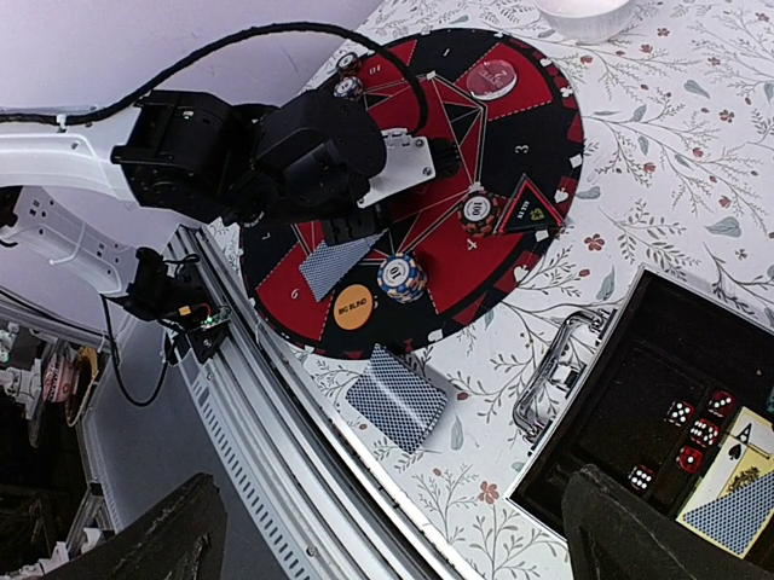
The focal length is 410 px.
Q1. Lateral shift needed to align the end effector with the round red-and-black board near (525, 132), in millimetres? Format: JSON Use signs: + is right.
A1. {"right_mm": 141}

Q2. In this wrist-cam shot, is the orange disc on the left or the right side of the fingers? Format: JSON
A2. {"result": "left"}

Q3. From the tips of the fingers, how far forward along the approach axis is the orange disc, in millimetres? Format: JSON
A3. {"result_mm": 315}

Q4. Gripper vs the round red-and-black board in the camera picture: move up or move down to point straight at it? Format: JSON
A4. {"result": "up"}

